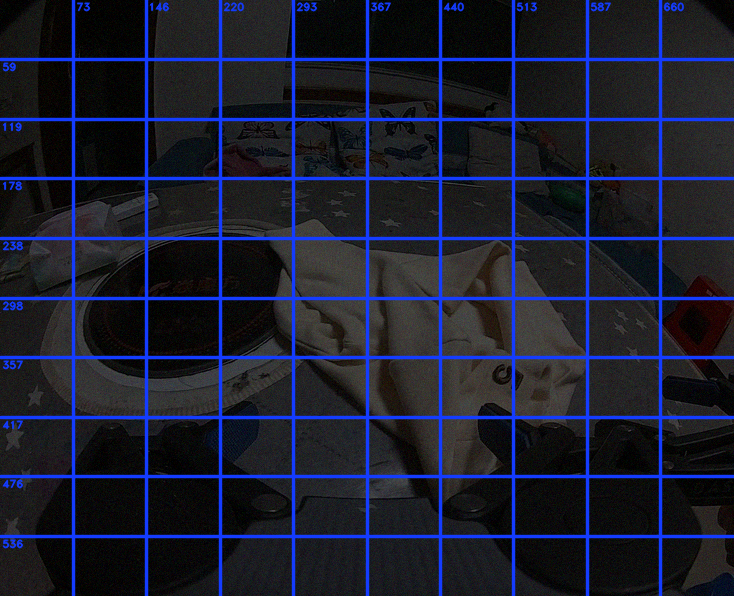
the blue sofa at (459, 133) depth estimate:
73.8 inches
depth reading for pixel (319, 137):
63.0 inches
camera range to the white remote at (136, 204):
16.3 inches
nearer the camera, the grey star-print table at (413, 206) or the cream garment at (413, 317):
The cream garment
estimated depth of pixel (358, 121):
63.7 inches
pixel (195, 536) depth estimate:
1.8 inches
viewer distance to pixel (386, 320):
10.0 inches
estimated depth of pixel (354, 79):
77.3 inches
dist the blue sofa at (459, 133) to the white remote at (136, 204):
79.0 inches
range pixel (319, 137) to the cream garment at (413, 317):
67.0 inches
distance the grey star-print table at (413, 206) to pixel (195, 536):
20.9 inches
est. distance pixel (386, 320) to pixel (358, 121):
68.7 inches
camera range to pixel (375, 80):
79.1 inches
